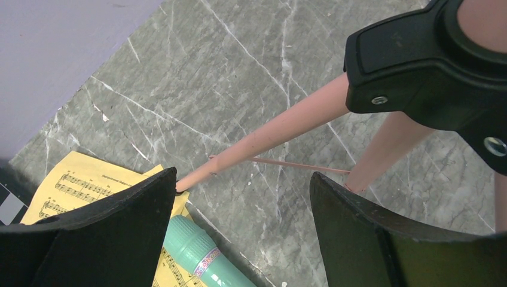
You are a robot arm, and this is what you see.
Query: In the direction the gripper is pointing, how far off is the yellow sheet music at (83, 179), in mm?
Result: 107 millimetres.
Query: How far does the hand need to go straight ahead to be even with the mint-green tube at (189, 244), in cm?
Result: 1.2 centimetres.
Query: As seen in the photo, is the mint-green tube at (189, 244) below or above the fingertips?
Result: Below.
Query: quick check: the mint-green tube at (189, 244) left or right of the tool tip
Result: Left.
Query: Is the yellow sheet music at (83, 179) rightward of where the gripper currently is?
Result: No.
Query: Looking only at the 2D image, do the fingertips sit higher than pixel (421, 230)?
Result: Yes.
